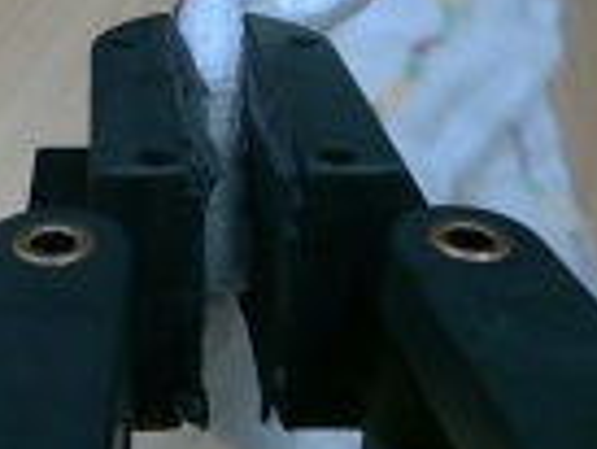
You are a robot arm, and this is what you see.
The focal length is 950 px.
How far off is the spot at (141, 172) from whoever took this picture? around 7.9 cm
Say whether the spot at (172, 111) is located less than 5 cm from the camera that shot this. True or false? false
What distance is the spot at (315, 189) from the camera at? around 7.9 cm
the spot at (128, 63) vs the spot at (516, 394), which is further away the spot at (128, 63)
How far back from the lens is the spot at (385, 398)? around 8.3 cm
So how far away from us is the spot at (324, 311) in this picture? around 8.5 cm
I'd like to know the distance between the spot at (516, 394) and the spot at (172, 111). around 4.1 cm
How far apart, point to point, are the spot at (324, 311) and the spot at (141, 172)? around 2.0 cm
